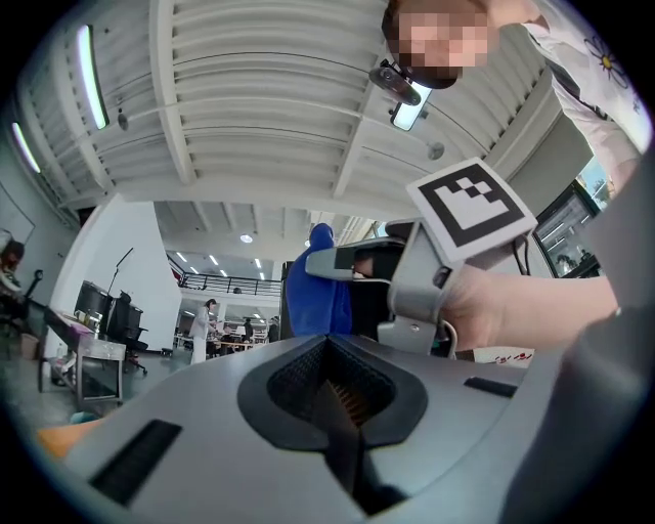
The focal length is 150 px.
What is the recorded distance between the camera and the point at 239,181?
5.445ft

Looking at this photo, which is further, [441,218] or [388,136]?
[388,136]

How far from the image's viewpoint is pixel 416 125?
1237 mm

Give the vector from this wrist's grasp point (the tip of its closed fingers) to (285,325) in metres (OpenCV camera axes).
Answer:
(-0.067, 0.042, 0.096)

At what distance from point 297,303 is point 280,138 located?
6.133 ft

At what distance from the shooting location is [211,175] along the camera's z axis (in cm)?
158.0

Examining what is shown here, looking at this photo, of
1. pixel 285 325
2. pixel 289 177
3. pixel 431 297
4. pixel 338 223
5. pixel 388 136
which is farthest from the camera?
pixel 338 223

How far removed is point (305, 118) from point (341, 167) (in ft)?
2.140

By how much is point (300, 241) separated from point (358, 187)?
476.8 centimetres

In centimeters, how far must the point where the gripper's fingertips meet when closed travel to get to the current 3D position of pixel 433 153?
186.8

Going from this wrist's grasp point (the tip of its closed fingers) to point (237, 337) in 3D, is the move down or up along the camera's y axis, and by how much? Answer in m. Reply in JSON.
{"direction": "down", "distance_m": 1.599}

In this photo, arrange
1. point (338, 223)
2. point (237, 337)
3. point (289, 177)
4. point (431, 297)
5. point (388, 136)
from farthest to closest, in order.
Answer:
point (338, 223) → point (237, 337) → point (289, 177) → point (388, 136) → point (431, 297)

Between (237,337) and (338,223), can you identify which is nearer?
(237,337)

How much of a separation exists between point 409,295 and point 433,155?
6.070ft

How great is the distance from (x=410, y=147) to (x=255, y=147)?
1804 millimetres

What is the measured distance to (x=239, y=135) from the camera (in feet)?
4.154

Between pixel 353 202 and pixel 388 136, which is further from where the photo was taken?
pixel 353 202

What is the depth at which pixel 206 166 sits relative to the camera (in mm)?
1465

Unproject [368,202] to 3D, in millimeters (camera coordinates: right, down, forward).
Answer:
(585, -795, 2047)

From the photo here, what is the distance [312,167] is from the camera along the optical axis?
171.5cm

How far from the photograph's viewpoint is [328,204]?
189.4cm

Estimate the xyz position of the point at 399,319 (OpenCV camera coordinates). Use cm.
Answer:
(4.9, 4.1, 9.6)

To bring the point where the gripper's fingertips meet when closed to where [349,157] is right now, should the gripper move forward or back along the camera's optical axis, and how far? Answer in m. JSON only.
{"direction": "forward", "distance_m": 1.312}

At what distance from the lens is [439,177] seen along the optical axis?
0.292 ft

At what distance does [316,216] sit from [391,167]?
4.067 metres

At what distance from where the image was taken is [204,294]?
493.1 cm

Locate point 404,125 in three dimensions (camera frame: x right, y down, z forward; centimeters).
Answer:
(67.5, -116.3, 101.1)
